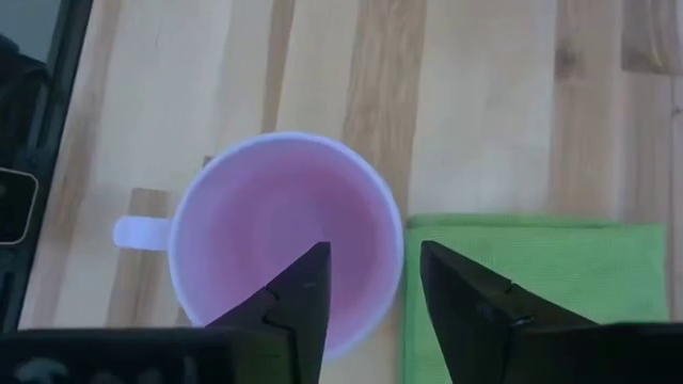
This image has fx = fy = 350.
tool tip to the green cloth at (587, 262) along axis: 7 cm
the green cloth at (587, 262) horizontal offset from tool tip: right: 13 cm
